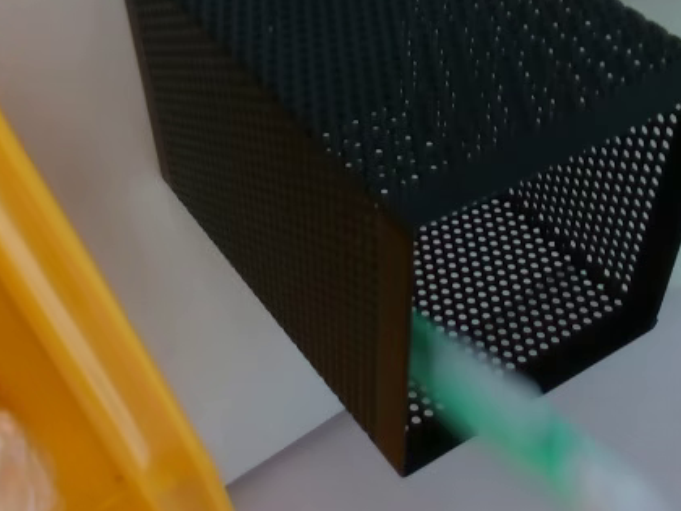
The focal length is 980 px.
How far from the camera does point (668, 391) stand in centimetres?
37.8

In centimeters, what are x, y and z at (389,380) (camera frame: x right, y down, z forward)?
(0.9, 2.3, 17.7)

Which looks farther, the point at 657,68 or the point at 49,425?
the point at 49,425

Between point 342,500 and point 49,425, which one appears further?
point 342,500

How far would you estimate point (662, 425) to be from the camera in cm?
36.9

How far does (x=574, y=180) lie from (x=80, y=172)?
0.119 m

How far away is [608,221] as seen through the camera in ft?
0.708

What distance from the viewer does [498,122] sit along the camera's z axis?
16.2cm

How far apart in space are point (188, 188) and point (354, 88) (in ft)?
0.266

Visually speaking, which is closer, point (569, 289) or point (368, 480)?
point (569, 289)

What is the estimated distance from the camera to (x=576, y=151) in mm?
157

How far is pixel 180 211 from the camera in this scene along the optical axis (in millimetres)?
270

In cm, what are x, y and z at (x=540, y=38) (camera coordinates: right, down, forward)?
(3.6, -4.0, 17.8)

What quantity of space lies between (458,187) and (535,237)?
3.48 inches

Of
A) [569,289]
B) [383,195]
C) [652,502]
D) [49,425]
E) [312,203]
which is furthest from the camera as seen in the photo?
[652,502]

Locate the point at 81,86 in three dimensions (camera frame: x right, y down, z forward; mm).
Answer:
(-60, -39, 228)

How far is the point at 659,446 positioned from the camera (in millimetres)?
364

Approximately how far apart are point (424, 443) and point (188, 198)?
0.088 m

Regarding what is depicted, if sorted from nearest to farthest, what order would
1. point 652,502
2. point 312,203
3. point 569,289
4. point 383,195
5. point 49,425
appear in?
point 383,195
point 312,203
point 569,289
point 49,425
point 652,502

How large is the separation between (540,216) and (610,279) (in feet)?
0.078

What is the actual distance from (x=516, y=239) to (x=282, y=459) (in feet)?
0.596

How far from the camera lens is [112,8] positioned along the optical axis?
219 millimetres

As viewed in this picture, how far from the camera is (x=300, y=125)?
0.544ft
